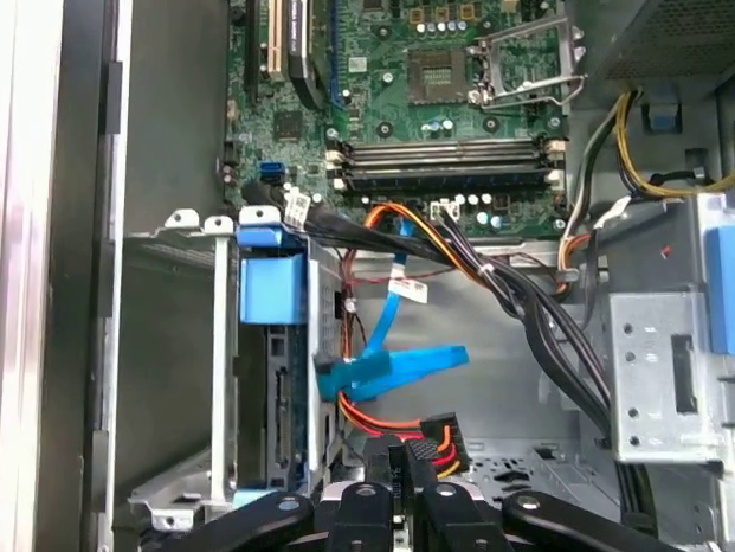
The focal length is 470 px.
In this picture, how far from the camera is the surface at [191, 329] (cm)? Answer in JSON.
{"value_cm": 29.8}
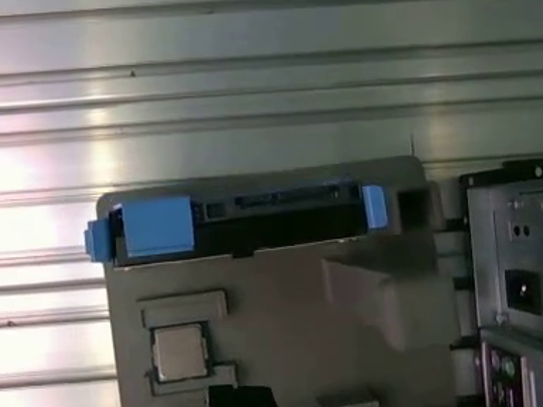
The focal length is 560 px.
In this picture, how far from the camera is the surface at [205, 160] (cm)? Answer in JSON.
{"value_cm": 37.5}
